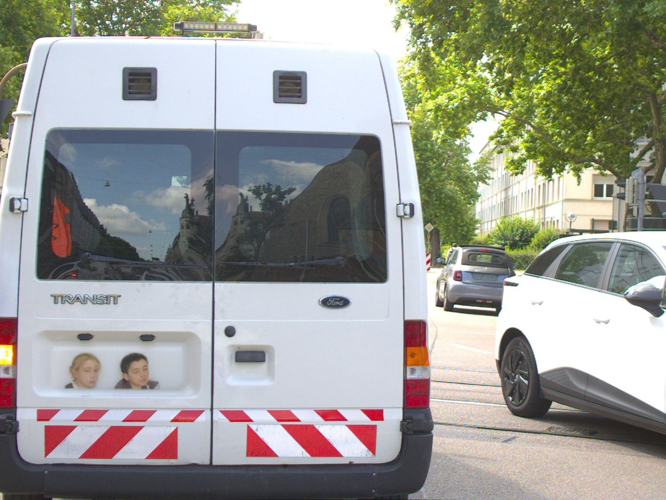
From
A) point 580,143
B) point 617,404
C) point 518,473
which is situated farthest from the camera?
point 580,143

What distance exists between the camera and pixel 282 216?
27.7 ft

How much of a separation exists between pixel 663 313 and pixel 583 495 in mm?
1841

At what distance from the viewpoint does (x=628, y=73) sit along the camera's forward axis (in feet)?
165

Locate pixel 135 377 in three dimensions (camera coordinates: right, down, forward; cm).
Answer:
(-82, 52, 589)

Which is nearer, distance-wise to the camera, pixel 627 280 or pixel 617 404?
pixel 617 404

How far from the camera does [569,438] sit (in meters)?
10.7

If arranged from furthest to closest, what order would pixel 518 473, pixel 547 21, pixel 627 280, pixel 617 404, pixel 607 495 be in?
pixel 547 21, pixel 627 280, pixel 617 404, pixel 518 473, pixel 607 495

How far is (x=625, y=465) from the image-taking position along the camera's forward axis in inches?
367

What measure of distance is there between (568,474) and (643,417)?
102 cm

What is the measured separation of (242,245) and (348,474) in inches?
109

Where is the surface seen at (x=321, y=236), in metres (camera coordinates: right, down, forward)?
(-0.07, -0.08, 8.57)

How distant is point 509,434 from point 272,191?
3.19 metres

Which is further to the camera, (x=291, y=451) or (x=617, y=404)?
(x=617, y=404)

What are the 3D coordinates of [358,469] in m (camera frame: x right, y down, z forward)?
(0.10, 0.91, 5.94)

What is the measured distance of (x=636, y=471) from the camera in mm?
9108

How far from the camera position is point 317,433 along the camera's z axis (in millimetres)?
5903

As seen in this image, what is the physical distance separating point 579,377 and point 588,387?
0.11 metres

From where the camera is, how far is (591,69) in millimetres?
48243

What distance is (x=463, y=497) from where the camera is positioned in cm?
802

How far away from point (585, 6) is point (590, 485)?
88.6 ft

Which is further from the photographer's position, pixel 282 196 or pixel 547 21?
pixel 547 21

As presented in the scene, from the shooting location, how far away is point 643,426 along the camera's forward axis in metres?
9.55
